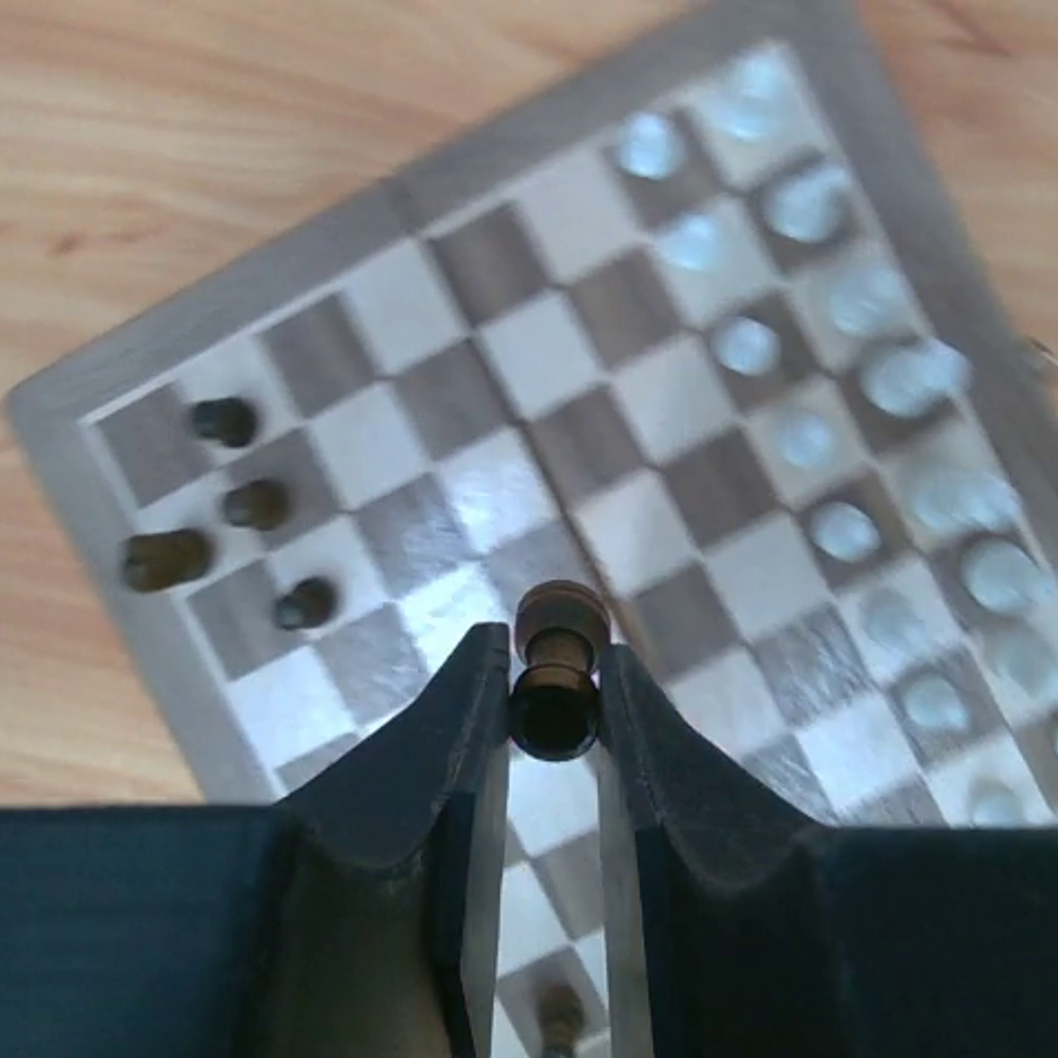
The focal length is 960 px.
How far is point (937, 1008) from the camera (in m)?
0.030
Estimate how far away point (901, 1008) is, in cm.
3.0
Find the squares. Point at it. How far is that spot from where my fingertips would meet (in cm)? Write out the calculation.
Where the fingertips would meet: at (554, 660), depth ≈ 14.9 cm
Squares: at (578, 353), depth ≈ 29.0 cm
Ahead = object depth − fingertip depth = 29.0 − 14.9 = 14.1 cm
Right of the fingertips ≈ 0.7 cm
Down from the fingertips ≈ -7.5 cm
Distance = √(ahead² + right² + down²) = √(14.1² + 0.7² + (-7.5)²) = 16.0 cm
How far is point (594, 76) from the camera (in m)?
0.284
